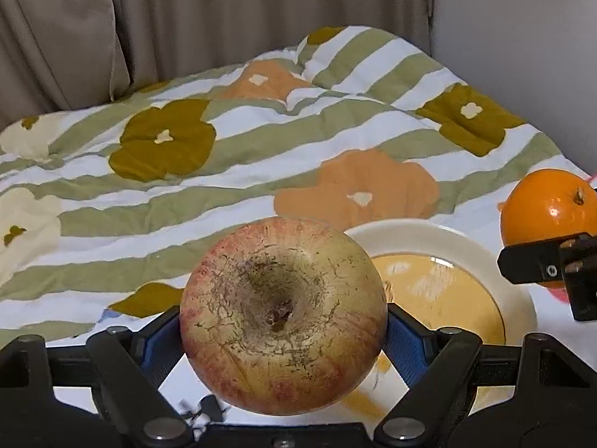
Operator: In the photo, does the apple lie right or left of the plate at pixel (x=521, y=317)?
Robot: left
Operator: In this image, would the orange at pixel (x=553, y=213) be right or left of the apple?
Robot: right
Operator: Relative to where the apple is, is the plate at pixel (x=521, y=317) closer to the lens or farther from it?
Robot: farther
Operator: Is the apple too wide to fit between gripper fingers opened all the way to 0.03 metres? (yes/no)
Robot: yes
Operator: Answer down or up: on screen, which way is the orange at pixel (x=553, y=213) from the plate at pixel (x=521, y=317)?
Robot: up
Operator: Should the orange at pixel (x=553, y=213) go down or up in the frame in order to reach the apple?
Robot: down
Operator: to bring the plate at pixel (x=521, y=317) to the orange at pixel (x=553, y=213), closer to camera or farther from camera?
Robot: closer
